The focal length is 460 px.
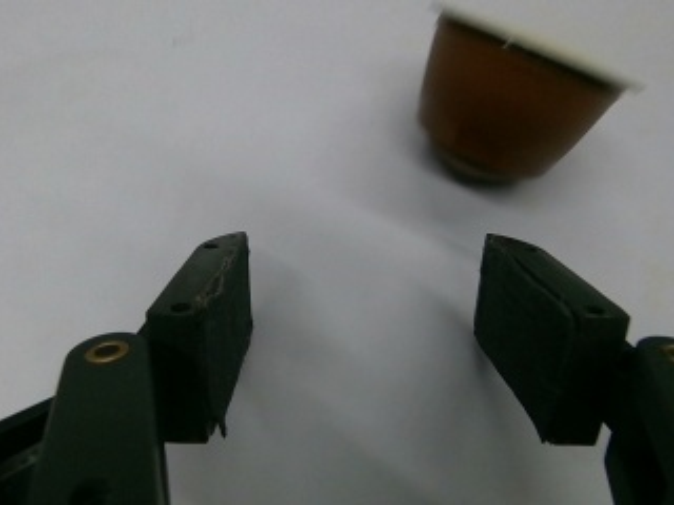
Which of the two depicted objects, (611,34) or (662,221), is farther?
(611,34)

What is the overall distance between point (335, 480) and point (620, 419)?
0.06 m

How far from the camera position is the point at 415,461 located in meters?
0.10

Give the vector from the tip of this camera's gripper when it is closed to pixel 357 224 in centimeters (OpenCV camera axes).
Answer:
(-0.1, -1.4, 1.3)

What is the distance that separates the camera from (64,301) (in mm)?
110

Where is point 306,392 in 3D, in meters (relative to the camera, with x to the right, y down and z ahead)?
(-0.007, 0.032, 0.103)

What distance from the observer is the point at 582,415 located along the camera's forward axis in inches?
2.84

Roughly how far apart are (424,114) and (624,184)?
0.219ft

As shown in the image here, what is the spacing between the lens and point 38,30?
0.16 metres

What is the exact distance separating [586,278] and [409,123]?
6.8 centimetres

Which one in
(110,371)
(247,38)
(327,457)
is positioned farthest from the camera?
(247,38)

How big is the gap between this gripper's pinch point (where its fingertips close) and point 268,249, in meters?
0.03

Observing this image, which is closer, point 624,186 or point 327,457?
point 327,457

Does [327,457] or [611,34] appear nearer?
[327,457]

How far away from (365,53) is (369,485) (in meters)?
0.13

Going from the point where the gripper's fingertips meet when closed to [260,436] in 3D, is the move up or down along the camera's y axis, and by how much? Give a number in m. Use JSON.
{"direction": "down", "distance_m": 0.033}

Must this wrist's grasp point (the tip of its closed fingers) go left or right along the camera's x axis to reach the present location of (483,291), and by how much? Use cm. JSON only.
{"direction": "right", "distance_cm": 2.4}

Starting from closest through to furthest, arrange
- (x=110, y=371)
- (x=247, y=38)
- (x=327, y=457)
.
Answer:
1. (x=110, y=371)
2. (x=327, y=457)
3. (x=247, y=38)

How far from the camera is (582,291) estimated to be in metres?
0.07

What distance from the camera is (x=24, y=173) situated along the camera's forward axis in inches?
5.02

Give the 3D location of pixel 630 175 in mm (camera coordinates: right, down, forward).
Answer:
(88, -23, 138)

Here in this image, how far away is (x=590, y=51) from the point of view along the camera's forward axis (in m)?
0.17

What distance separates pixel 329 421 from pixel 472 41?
88 mm

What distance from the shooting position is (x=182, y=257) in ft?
0.39

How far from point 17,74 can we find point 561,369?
0.17 m

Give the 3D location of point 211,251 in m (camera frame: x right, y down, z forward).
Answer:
(-0.023, 0.000, 0.085)

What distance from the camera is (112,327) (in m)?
0.11
